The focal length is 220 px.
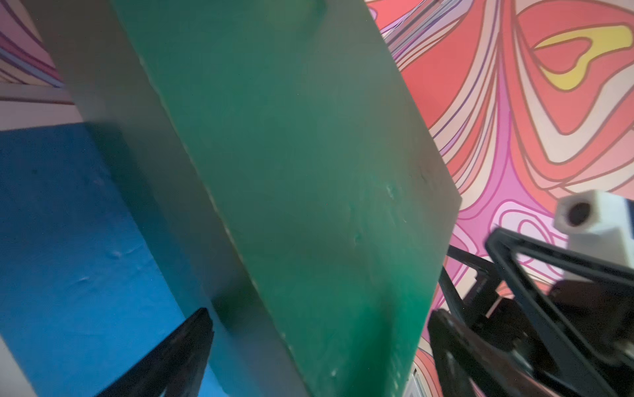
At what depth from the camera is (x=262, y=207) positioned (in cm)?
7.3

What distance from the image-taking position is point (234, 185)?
0.069 m

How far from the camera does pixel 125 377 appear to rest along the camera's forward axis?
6.1 centimetres

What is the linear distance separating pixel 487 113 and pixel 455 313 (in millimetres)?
411

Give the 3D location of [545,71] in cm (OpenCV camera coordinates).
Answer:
(39.9, -20.2, 38.8)

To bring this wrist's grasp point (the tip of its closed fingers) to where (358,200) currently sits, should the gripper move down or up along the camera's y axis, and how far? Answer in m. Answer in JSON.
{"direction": "up", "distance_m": 0.048}

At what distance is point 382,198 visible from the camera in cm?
12.4

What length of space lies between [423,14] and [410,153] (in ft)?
1.583

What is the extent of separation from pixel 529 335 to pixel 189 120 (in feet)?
0.806

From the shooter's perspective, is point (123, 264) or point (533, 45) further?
point (533, 45)

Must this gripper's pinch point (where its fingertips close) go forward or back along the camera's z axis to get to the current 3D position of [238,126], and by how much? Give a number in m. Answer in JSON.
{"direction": "back", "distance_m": 0.021}

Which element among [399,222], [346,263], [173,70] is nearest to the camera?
[173,70]

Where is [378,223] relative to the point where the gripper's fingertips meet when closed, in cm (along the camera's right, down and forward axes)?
(3.1, -3.7, 2.0)

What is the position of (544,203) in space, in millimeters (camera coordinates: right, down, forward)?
(424, 14, 414)

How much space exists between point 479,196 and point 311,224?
0.531 meters

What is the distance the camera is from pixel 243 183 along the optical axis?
71mm

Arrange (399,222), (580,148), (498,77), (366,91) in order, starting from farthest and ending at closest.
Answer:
(498,77)
(580,148)
(366,91)
(399,222)

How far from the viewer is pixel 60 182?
0.127m

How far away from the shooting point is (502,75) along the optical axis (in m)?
0.426

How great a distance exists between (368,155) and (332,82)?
0.142 feet

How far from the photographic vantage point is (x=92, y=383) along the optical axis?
0.113 m

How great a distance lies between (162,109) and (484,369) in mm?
116

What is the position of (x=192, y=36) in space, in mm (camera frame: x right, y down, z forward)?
(-41, -48, 72)

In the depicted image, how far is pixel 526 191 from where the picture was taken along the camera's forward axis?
0.428 m

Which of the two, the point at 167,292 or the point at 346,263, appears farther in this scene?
the point at 167,292

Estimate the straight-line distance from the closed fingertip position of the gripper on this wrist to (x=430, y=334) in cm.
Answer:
4.8

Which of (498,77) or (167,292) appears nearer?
(167,292)
